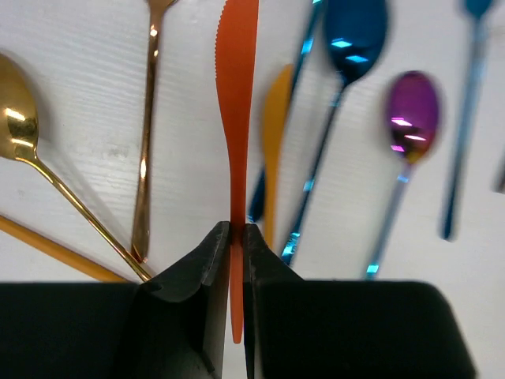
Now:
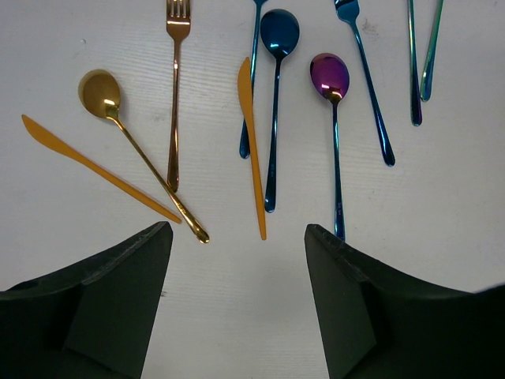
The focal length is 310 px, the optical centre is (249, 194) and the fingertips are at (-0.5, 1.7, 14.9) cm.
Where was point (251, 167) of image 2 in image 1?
[262, 233]
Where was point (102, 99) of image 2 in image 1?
[2, 111]
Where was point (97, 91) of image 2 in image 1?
out of view
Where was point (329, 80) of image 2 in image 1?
[412, 117]
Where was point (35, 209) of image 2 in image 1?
out of view
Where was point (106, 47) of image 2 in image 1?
out of view
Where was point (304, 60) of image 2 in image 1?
[383, 77]
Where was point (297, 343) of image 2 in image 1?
out of view
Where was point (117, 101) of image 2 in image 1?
[33, 114]
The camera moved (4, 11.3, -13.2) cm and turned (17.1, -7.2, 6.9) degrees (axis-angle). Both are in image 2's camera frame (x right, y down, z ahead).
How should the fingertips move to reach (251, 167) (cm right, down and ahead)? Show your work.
Same point in image 1: (262, 233)
Lens distortion: small
Corrected for the turn = (262, 233) rotated by (-17.1, 7.2, -6.9) degrees = (316, 330)
Shift in y = 330 - 167 = 163 px
Pixels from centre = 330 - 194 = 136 px
Depth = (focal length * move down - pixels from centre * move ahead) / shift = (310 * 11.3 - 136 * (-13.2)) / 163 = (3503 - (-1795.2)) / 163 = 5298.2 / 163 = 32.5 cm
Right of the camera = (x - centre x) * depth / focal length = (251 - 249) * 32.5 / 310 = 0.2 cm
Down from the camera = (y - centre y) * depth / focal length = (167 - 194) * 32.5 / 310 = -2.8 cm
Offset = (right, down, depth) - fingertips = (0.2, -2.8, 32.5) - (-0.5, 1.7, 14.9) = (0.7, -4.5, 17.6) cm
Between the fingers? no
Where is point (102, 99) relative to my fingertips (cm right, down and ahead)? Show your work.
Same point in image 1: (2, 111)
Lens distortion: small
Corrected for the turn = (2, 111) rotated by (-17.1, 7.2, -6.9) degrees = (62, 233)
Shift in y = 233 - 99 = 134 px
Pixels from centre = 233 - 194 = 39 px
Depth = (focal length * move down - pixels from centre * move ahead) / shift = (310 * 11.3 - 39 * (-13.2)) / 134 = (3503 - (-514.8)) / 134 = 4017.8 / 134 = 30.0 cm
Right of the camera: about -14.4 cm
Down from the camera: about -9.3 cm
Offset = (right, down, depth) - fingertips = (-14.4, -9.3, 30.0) - (-0.5, 1.7, 14.9) = (-13.9, -11.0, 15.1) cm
Between the fingers? no
